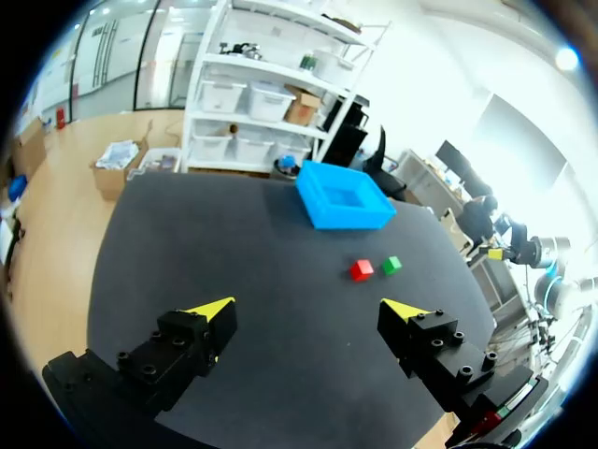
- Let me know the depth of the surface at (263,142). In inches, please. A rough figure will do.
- 55 inches.
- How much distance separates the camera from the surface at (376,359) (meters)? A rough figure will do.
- 0.27 meters.
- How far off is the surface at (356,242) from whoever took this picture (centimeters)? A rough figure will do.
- 45 centimeters.
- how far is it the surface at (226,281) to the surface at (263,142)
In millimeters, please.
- 1371 millimeters.
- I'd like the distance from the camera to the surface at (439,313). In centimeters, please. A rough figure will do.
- 6 centimeters.
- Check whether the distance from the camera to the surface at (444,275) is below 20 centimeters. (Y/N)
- N.
